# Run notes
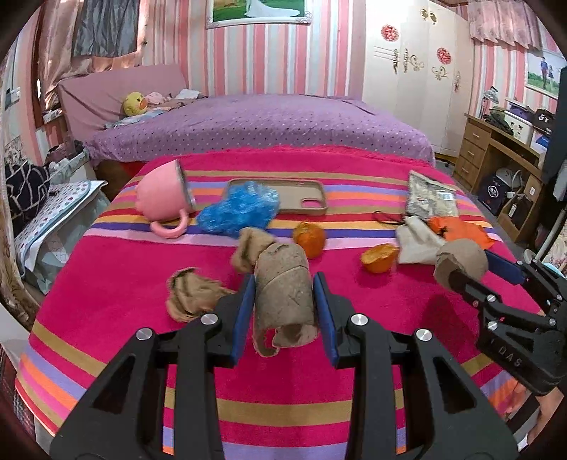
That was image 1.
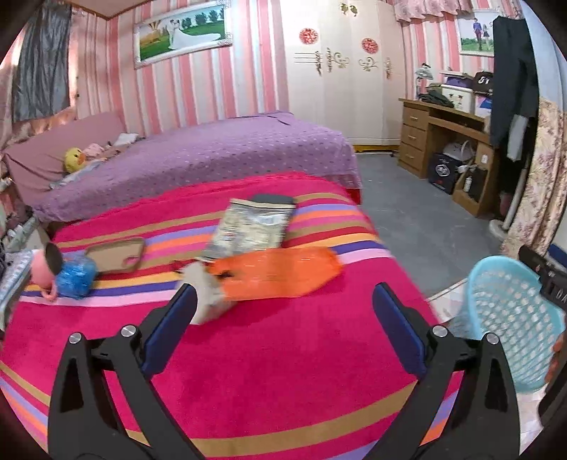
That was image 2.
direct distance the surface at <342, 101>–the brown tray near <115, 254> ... 2.538m
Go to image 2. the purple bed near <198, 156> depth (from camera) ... 0.940m
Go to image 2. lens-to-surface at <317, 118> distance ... 2.203m
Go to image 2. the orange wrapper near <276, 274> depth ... 0.239m
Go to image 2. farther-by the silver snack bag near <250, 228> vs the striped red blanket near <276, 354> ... 0.120m
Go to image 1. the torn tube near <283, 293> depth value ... 0.104m
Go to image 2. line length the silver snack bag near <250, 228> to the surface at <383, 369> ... 0.233m
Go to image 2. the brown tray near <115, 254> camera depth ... 0.295m
